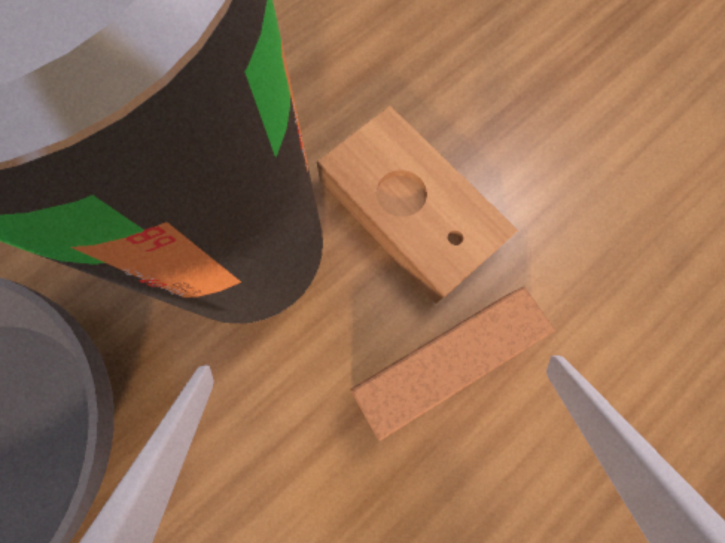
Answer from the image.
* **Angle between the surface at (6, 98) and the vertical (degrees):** 45
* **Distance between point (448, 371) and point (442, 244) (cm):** 5
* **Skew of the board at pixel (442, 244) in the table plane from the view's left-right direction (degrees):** 49
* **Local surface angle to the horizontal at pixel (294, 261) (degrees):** 90
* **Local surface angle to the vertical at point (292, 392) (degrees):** 90
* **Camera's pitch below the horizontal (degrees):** 75
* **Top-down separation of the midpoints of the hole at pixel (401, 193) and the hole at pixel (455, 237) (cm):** 3
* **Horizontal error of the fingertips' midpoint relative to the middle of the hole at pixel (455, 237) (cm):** 6
